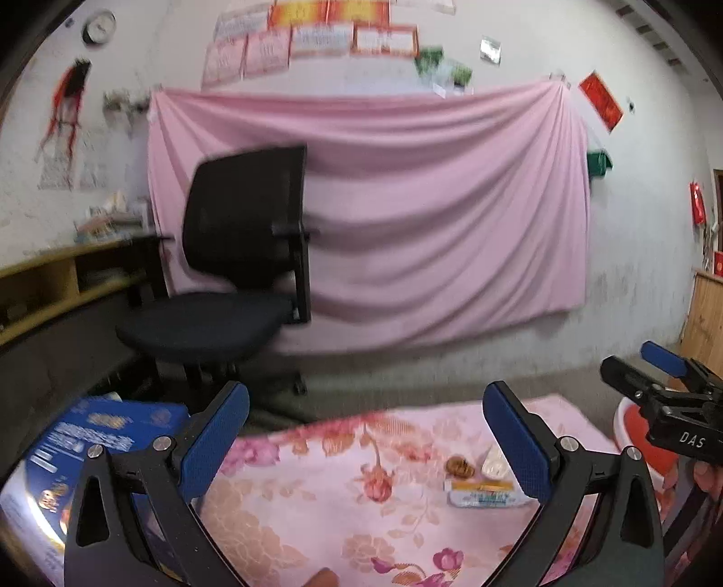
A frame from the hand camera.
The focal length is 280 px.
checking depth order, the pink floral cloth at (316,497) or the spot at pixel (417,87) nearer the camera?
pink floral cloth at (316,497)

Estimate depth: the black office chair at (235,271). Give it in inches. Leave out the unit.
32.4

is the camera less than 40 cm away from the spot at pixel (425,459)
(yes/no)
yes

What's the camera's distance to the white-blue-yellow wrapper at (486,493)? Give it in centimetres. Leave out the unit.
17.4

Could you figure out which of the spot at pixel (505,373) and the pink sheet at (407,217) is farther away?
spot at pixel (505,373)

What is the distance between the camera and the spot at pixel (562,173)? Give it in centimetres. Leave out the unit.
82.8

